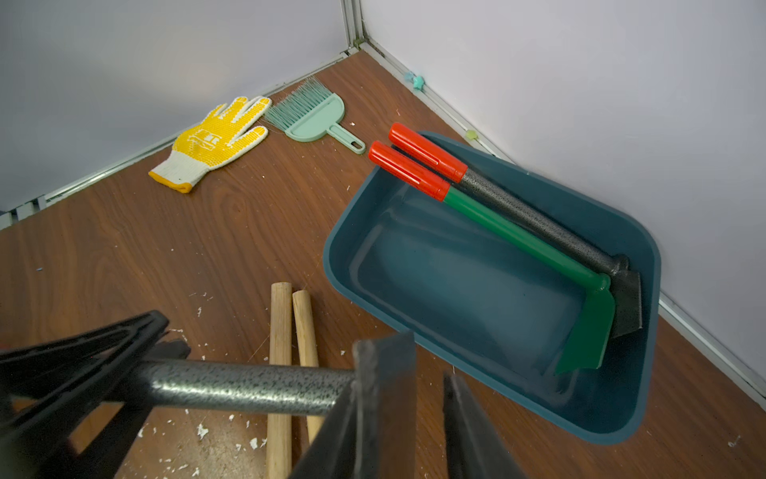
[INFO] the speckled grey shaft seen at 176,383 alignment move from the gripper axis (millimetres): 113 to the left; 33 down
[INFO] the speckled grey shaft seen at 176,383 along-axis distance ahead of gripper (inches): 1
